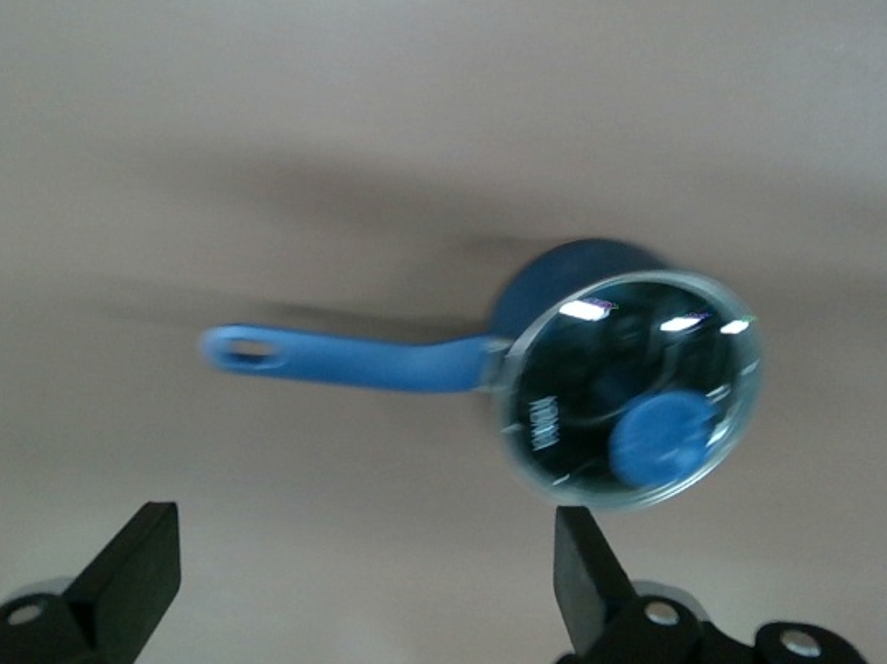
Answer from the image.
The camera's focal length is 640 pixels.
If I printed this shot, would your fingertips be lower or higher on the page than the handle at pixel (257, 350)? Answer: The fingertips are lower in the shot.
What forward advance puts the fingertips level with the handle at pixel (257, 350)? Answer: About 20.8 cm.
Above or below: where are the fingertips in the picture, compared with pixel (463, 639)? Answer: In the picture, the fingertips are above pixel (463, 639).
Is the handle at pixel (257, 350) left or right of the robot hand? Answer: Going by the photo, left.
